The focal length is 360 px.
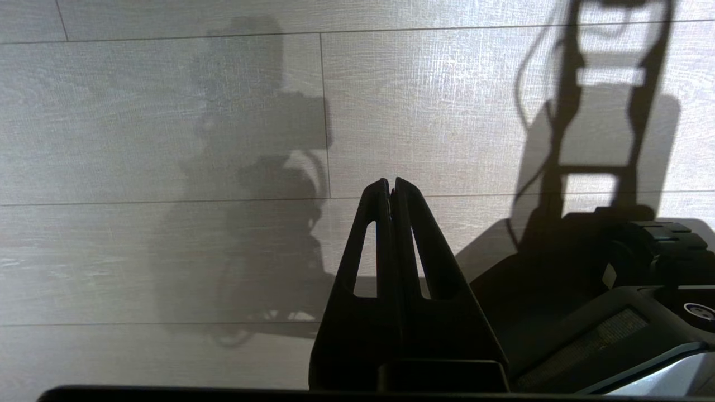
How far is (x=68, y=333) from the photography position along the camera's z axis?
22.13 inches

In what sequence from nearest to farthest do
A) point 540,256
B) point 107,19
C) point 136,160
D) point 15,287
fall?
point 107,19, point 136,160, point 540,256, point 15,287

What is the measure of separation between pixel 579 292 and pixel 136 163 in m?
0.61

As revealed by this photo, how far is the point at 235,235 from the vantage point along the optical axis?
48.7 centimetres

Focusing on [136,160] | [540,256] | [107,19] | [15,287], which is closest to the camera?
[107,19]

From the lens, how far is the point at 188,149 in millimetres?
445

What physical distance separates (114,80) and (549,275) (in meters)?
0.60

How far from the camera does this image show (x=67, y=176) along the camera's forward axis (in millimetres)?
464

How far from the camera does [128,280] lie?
0.52m

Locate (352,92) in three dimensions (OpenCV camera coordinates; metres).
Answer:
(-0.009, -0.127, 0.417)

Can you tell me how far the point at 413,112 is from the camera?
424mm

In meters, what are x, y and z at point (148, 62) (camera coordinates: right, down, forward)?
(-0.241, -0.159, 0.410)

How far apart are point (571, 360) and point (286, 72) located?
39.5cm

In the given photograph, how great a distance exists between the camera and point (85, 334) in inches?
22.10

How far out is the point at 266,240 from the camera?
0.49 meters

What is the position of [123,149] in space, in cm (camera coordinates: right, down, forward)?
(-29.4, -6.6, 44.8)

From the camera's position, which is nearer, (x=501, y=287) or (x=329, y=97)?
(x=329, y=97)

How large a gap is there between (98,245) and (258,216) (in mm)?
236

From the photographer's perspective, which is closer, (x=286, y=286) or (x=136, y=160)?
(x=136, y=160)

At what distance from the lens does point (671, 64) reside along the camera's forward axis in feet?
1.31

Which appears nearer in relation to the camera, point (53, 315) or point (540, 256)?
point (540, 256)

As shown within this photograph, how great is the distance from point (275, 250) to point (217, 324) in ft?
0.54

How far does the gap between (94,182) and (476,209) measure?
0.49m
